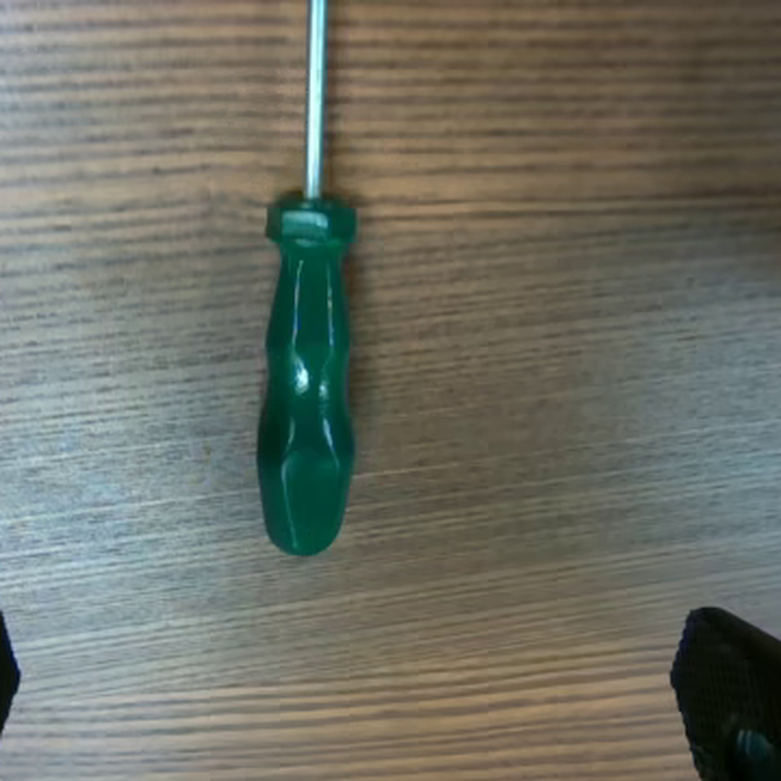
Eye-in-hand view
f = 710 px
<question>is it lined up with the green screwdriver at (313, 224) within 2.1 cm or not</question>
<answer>no</answer>
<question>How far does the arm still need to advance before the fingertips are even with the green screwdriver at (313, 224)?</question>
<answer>around 1.8 in</answer>
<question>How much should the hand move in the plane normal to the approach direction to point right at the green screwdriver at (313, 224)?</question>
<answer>left 0.2 in / up 1.8 in</answer>
